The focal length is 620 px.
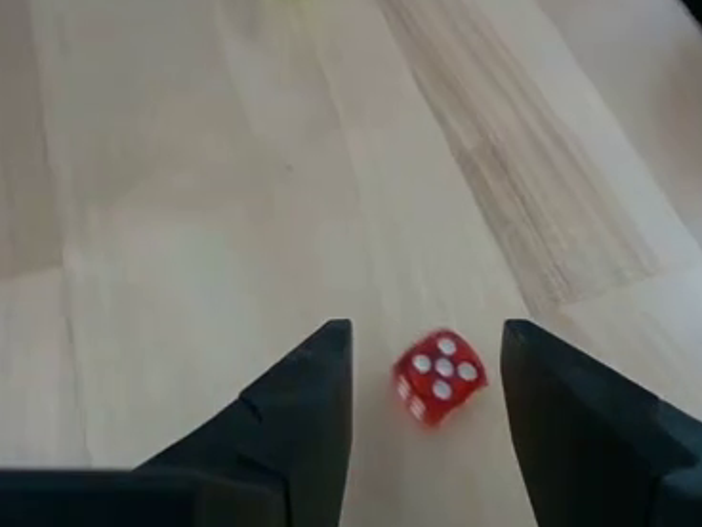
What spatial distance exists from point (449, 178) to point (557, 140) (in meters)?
0.038

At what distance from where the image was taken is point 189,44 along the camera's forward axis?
186 millimetres

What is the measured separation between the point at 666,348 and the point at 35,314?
0.504 feet

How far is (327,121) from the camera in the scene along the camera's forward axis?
7.00 inches

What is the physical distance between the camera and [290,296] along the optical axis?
5.98 inches

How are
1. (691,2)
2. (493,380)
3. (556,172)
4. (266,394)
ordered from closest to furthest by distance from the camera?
(266,394), (493,380), (556,172), (691,2)

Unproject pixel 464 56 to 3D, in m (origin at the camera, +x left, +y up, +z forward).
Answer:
(-0.037, 0.067, 0.195)

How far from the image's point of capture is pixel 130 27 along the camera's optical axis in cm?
18.6

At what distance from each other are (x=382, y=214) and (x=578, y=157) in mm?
64

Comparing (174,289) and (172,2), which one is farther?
(172,2)

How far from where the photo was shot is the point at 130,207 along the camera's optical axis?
159 mm

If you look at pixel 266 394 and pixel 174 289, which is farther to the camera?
pixel 174 289

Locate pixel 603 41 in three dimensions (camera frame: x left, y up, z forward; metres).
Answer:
(-0.086, 0.076, 0.205)

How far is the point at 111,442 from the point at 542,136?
5.57 inches

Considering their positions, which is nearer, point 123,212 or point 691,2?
point 123,212

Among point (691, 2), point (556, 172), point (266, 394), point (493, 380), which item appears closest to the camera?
point (266, 394)

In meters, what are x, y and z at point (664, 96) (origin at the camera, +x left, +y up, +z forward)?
(-0.102, 0.054, 0.196)

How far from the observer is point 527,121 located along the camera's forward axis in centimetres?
18.5

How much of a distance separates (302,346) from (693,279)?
123 mm

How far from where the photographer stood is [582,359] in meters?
0.087

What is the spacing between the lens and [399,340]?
0.149m

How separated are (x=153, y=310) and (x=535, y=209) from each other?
10.4 cm

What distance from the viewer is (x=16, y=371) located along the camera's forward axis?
13.8 cm
